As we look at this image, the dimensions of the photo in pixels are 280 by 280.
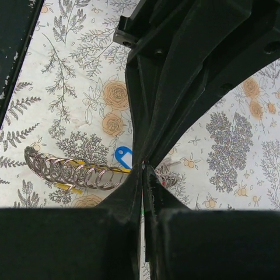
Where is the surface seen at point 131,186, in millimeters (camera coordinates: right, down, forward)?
(-4, 21, 104)

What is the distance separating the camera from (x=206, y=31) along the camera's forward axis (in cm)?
10.0

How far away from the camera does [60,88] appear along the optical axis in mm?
267

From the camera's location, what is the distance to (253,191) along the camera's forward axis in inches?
13.23

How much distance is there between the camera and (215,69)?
0.123 meters

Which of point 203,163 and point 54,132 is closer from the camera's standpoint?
point 54,132

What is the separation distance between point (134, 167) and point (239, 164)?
0.816ft

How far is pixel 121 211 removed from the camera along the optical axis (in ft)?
0.247

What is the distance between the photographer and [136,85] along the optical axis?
0.173 m

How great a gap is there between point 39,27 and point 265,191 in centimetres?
38.4

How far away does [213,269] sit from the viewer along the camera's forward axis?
0.029 meters

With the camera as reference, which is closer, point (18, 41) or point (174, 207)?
point (174, 207)

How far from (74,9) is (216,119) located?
0.808 feet

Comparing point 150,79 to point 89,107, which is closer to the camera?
point 150,79

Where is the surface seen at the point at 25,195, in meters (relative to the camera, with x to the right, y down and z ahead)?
(-0.115, 0.056, 0.230)

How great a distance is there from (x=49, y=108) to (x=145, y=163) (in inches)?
6.02

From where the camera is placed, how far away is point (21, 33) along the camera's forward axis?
0.264 meters
